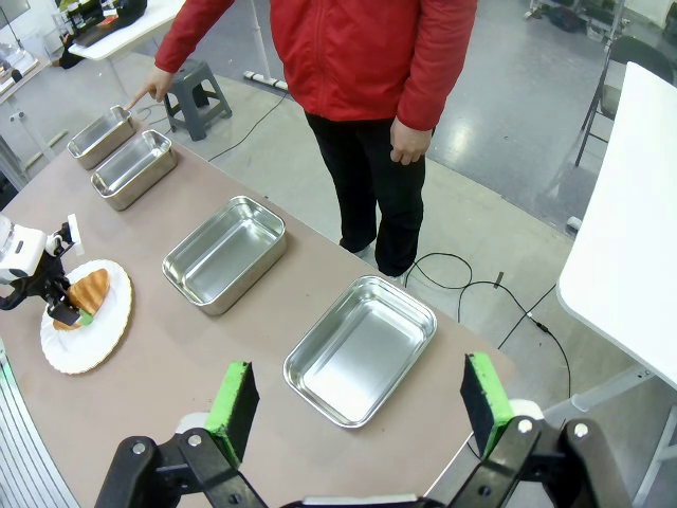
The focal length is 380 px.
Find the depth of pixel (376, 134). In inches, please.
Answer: 34.4 inches
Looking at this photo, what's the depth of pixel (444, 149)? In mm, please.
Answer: 1972 millimeters
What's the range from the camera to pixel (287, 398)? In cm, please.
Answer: 48.6 centimeters
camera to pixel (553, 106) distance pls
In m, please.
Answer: 2.126 meters
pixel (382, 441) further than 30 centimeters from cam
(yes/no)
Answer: Yes
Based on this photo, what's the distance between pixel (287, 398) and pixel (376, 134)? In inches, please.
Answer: 25.1 inches
